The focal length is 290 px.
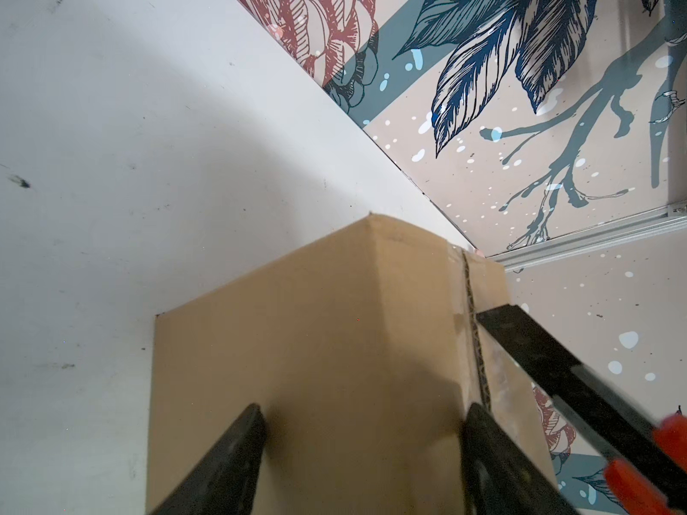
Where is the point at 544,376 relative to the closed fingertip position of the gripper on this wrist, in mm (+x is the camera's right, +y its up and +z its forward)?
(64, 11, 1)

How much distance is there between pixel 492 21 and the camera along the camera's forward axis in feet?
1.120

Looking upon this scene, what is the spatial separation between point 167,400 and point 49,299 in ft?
0.238

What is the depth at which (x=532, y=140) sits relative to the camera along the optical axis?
48.3cm

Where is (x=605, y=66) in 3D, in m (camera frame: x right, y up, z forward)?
(0.363, 0.247, 0.371)

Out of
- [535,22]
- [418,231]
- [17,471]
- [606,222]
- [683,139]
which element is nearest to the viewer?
[418,231]

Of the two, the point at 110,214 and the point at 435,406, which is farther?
the point at 110,214

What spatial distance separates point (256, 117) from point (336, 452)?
0.917 ft

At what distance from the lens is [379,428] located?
6.8 cm

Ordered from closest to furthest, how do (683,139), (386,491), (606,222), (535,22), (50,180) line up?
(386,491)
(50,180)
(535,22)
(683,139)
(606,222)

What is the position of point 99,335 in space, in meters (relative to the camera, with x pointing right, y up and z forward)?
(-0.126, -0.038, 0.160)

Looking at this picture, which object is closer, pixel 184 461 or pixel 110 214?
pixel 184 461

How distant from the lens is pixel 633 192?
1.824 ft

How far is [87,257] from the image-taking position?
16.4cm

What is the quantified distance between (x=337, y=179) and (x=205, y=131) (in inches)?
6.08

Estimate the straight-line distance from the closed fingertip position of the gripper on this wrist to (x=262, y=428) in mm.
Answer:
31

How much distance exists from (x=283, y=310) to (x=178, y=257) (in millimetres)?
136

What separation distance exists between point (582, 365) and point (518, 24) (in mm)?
420

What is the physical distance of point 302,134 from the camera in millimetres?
324

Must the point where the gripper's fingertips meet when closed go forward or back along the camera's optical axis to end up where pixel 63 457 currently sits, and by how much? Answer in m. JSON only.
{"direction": "forward", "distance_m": 0.046}

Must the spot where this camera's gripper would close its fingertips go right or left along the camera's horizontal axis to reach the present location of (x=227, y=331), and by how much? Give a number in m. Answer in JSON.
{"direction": "left", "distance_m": 0.051}

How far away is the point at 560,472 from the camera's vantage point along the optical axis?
22.97 inches

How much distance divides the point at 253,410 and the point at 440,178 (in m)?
0.563

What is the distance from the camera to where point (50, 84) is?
17.1cm

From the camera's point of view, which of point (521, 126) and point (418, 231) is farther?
point (521, 126)

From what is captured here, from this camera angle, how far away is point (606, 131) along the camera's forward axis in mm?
453

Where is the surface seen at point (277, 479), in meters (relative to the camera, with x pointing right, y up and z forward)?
(-0.019, -0.062, 0.089)
